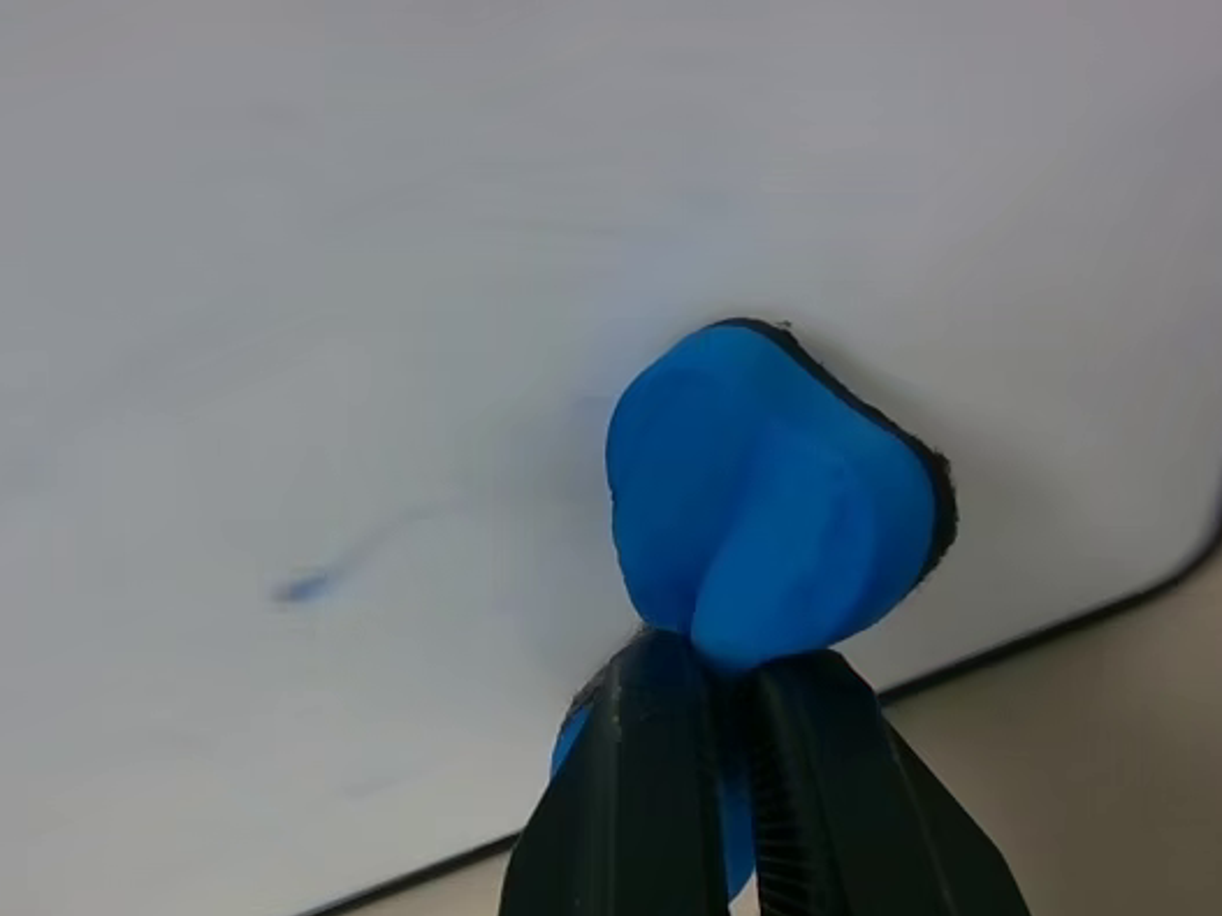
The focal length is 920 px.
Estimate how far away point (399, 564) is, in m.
0.10
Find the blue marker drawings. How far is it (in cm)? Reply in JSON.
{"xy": [302, 587], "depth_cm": 9.9}
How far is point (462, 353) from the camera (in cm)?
8.6
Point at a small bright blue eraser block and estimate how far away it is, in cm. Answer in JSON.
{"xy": [761, 511], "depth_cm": 7.9}
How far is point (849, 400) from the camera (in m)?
0.09
